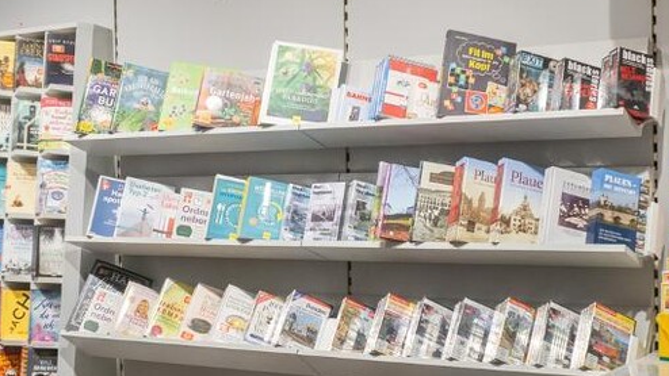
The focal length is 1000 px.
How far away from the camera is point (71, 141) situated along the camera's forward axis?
4362 mm

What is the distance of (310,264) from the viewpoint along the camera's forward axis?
13.3 ft

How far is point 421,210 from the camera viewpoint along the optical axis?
3.47 meters

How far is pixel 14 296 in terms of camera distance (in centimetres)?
463

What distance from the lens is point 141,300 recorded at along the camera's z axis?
429 centimetres

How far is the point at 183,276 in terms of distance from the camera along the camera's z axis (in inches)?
174

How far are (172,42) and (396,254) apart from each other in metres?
1.56

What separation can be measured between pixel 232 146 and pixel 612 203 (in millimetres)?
1630

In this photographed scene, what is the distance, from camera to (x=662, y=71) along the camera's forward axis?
3.34 m

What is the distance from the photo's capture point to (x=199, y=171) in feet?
14.3

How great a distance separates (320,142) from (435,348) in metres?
0.96

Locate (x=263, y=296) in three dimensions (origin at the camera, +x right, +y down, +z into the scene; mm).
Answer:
(-278, 431, 3937)

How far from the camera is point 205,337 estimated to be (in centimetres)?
401

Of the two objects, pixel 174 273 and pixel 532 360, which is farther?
pixel 174 273

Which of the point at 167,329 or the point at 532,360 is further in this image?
the point at 167,329

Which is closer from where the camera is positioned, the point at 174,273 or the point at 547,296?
the point at 547,296

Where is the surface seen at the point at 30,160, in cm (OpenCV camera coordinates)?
(-140, -12, 473)

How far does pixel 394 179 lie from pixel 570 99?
668 millimetres

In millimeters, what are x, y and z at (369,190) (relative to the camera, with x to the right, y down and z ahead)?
(130, 10, 3728)

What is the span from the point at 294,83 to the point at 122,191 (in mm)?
965

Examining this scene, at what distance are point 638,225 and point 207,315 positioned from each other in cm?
177
